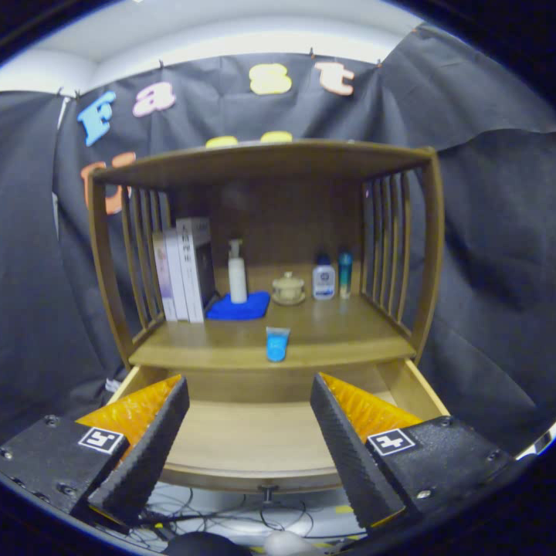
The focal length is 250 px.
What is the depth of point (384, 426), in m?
0.076
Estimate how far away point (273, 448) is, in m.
0.309
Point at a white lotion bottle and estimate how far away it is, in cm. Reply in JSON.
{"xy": [237, 267], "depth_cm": 64.5}
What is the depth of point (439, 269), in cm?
30.6
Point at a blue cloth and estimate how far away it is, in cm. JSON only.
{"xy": [227, 311], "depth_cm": 59.4}
